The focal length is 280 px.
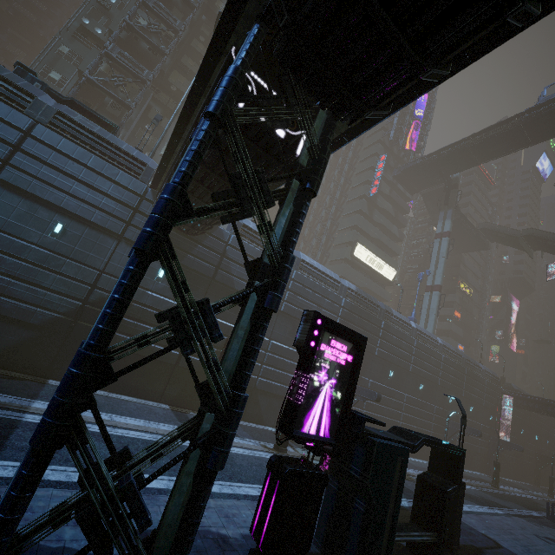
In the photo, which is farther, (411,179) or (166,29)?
(411,179)

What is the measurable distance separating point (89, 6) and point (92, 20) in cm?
144

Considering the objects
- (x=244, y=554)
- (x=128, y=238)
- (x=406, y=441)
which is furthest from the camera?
(x=128, y=238)

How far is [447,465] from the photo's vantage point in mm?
10438

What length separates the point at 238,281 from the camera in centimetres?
2006

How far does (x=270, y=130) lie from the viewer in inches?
311

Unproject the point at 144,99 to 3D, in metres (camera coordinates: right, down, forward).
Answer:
(-14.26, -19.09, 29.72)

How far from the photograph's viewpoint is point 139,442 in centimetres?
1066

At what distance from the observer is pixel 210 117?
17.7 feet

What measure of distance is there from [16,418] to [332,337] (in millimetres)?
10809

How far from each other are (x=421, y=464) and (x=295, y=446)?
17830mm

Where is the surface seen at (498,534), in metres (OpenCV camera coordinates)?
(11.67, 13.60, 14.68)

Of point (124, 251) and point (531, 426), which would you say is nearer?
point (124, 251)

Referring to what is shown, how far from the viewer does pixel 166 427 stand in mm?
13188

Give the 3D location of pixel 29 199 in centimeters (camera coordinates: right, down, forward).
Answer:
(-1283, -402, 1438)

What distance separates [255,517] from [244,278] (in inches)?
585

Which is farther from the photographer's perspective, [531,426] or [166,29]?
[531,426]

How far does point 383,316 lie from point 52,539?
28350 millimetres

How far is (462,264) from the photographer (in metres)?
58.8

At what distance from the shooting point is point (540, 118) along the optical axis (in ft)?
109

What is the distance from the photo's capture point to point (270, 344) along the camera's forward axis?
21.1 m

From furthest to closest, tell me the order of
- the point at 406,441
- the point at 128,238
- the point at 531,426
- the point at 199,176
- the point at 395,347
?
1. the point at 531,426
2. the point at 395,347
3. the point at 128,238
4. the point at 199,176
5. the point at 406,441

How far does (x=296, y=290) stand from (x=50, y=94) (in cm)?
2111
